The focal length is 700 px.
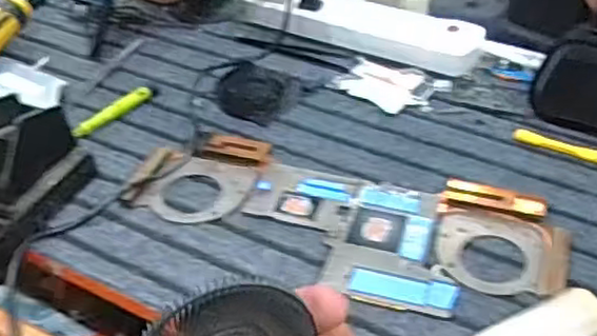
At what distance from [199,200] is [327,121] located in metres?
0.153

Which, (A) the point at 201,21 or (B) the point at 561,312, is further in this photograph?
(A) the point at 201,21

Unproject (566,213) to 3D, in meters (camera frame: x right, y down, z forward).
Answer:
(0.216, 0.036, 0.556)

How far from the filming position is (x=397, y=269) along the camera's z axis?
0.513 metres

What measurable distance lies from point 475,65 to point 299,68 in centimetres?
18.2

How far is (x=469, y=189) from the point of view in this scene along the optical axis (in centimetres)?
57.2

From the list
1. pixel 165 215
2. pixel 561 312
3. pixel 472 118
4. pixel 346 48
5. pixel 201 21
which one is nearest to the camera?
pixel 561 312

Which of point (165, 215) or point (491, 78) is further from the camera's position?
point (491, 78)

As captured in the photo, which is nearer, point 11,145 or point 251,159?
point 11,145

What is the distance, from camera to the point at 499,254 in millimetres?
524

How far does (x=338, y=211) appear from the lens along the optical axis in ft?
1.841

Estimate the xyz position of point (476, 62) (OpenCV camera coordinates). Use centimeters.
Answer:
(18.4, -10.9, 72.6)

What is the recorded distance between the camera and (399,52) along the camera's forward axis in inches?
29.04

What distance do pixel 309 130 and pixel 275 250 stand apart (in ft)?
0.511

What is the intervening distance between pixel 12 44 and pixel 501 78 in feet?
1.710

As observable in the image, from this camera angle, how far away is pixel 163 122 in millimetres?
680

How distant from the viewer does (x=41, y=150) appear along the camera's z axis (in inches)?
22.32

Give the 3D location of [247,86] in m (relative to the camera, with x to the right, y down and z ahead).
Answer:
(-0.050, -0.080, 0.701)

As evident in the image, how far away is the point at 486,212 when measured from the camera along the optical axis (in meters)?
0.556

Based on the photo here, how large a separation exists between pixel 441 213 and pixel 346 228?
7.8cm

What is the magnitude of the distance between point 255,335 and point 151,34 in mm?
619

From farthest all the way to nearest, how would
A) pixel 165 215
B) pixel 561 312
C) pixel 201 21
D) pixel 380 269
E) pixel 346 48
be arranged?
pixel 201 21, pixel 346 48, pixel 165 215, pixel 380 269, pixel 561 312

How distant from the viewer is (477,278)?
1.669ft
